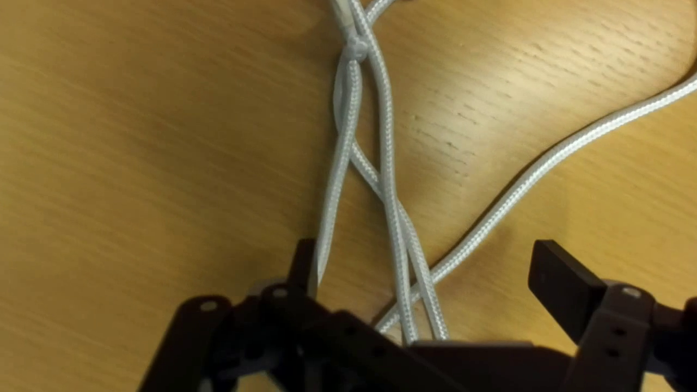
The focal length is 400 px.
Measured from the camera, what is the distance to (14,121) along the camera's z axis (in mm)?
179

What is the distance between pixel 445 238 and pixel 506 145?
0.051 metres

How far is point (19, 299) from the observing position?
0.607 feet

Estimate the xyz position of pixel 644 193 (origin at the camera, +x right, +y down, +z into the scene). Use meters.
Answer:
(0.134, -0.002, 0.182)

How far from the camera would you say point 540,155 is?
181mm

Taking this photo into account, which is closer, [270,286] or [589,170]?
[270,286]

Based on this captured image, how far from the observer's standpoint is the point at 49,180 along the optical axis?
18.1 cm

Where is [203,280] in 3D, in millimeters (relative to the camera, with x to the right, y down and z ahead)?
(-68, 38, 185)

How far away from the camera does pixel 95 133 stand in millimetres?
179

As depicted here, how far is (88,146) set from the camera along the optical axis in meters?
0.180

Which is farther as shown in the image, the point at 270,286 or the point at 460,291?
the point at 460,291

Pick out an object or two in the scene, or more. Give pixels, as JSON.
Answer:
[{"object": "white braided ropes", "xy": [387, 120]}]

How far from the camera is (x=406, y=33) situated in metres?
0.177

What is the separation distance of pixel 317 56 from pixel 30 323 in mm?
181

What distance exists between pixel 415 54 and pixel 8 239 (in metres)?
0.203

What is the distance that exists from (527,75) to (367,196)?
0.090m

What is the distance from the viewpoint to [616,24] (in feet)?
0.582
